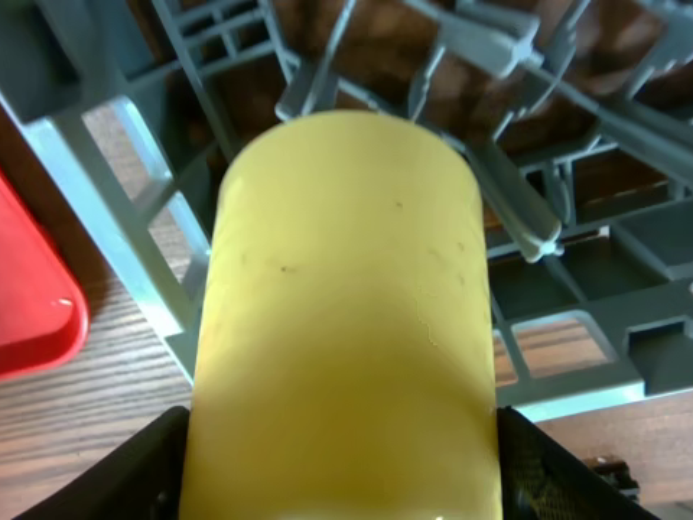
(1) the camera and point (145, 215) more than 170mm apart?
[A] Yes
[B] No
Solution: [B] No
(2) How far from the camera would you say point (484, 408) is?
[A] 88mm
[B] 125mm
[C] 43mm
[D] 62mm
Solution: [A] 88mm
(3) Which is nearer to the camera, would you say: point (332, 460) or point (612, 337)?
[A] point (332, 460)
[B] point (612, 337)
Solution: [A] point (332, 460)
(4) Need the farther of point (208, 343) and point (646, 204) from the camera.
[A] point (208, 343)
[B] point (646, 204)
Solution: [B] point (646, 204)
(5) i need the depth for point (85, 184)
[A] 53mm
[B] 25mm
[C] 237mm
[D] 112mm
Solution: [D] 112mm
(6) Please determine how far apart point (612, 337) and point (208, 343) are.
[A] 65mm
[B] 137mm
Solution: [B] 137mm
